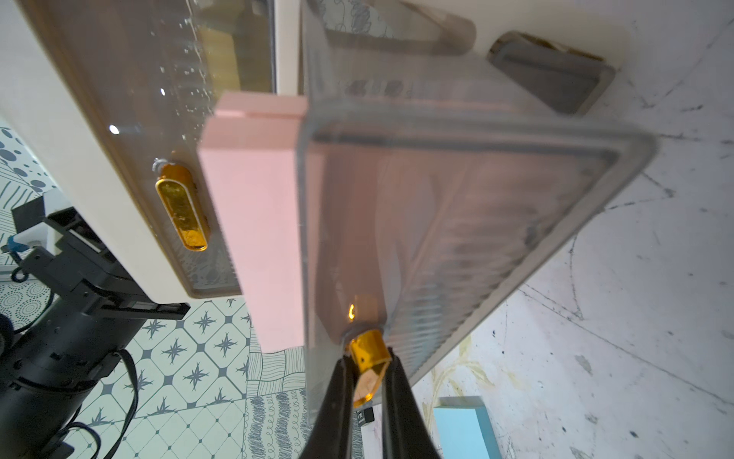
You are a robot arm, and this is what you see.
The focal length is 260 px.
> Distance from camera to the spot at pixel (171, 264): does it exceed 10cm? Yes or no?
Yes.
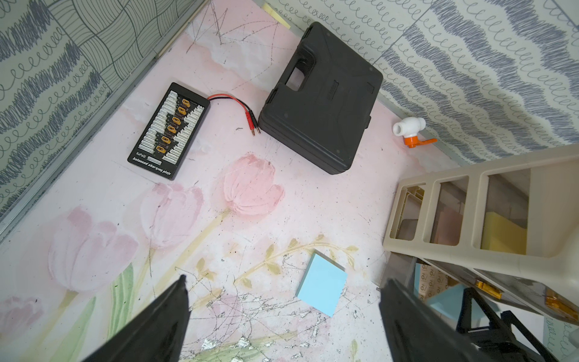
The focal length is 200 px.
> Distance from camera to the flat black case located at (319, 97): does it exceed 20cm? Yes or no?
Yes.
